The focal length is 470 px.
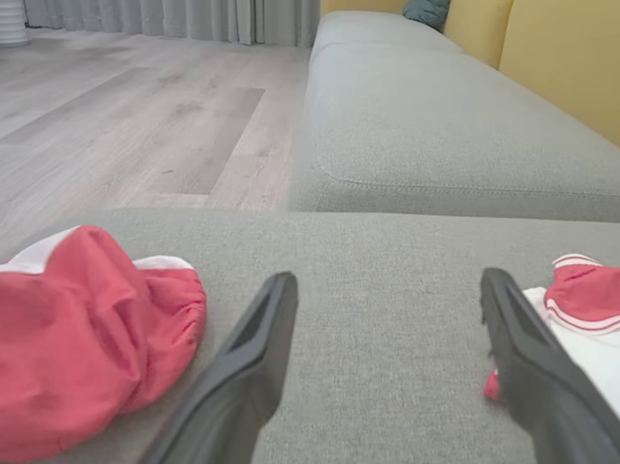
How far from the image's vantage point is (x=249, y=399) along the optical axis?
0.255ft

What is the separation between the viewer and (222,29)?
3578 millimetres

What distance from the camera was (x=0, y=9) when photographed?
9.357ft

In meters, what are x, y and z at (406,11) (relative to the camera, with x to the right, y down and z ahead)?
(0.483, -1.111, 2.312)

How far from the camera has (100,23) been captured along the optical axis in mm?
3624

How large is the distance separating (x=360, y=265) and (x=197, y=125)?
1.623 metres

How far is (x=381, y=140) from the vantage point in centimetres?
67.4

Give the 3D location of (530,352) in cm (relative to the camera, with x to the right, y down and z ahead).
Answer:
(3.7, 2.0, 7.3)

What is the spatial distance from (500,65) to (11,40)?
110.90 inches

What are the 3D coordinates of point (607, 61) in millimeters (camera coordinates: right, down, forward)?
(608, -355, 875)

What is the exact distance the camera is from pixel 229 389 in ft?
0.248

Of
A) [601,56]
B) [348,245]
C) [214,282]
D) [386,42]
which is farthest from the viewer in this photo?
[386,42]

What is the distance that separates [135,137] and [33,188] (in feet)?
1.471

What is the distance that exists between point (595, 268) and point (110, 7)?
13.101ft

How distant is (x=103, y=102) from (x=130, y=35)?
1771 mm

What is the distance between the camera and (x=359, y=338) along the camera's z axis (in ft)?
0.910

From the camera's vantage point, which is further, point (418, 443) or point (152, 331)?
point (152, 331)

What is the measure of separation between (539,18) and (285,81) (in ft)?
5.180

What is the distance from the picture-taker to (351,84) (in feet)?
3.165

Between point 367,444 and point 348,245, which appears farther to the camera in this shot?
point 348,245

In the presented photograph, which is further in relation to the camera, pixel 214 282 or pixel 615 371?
pixel 214 282

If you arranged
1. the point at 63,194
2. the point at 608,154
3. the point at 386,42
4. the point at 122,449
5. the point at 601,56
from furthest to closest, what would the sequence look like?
the point at 386,42, the point at 63,194, the point at 601,56, the point at 608,154, the point at 122,449

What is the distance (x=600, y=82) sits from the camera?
0.889m
